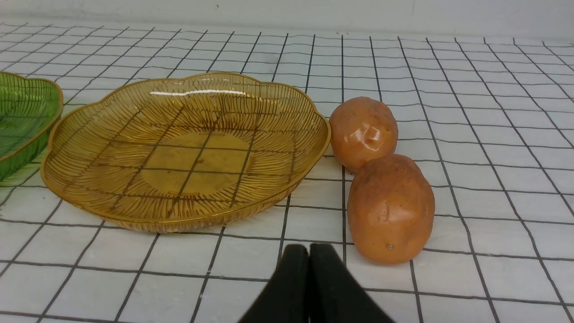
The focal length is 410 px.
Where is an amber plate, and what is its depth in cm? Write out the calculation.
Location: (80, 202)
Edges: (40, 170), (331, 136)
Span in pixels = sqrt((331 - 40)**2 + (170 - 136)**2) = 293 px
Actual span ~ 24.3 cm
Distance = focal length * actual span / span in pixels = 410 * 24.3 / 293 = 34.0 cm
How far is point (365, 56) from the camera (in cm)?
63.8
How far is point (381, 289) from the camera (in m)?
0.283
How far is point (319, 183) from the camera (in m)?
0.379
